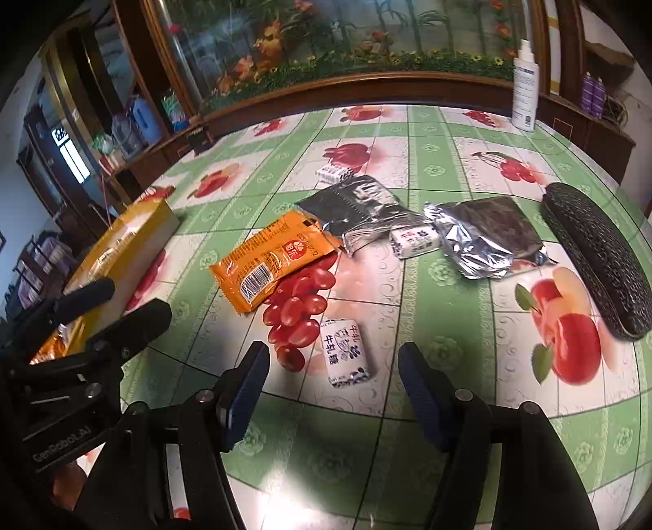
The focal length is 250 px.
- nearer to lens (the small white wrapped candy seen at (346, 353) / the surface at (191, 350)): small white wrapped candy seen at (346, 353)
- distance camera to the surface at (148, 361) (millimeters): 160
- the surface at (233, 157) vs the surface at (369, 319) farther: surface at (233, 157)
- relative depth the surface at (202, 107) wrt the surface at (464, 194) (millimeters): 811
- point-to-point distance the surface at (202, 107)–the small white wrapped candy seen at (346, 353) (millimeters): 1527
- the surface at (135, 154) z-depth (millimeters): 1093
